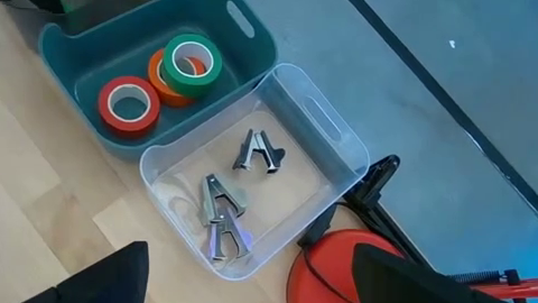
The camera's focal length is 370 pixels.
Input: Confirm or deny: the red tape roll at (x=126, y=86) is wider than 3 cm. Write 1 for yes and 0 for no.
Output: 1
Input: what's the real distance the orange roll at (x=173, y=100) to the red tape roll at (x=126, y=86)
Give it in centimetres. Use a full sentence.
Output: The vector from the orange roll at (x=173, y=100) to the red tape roll at (x=126, y=86) has a length of 5.1 cm.
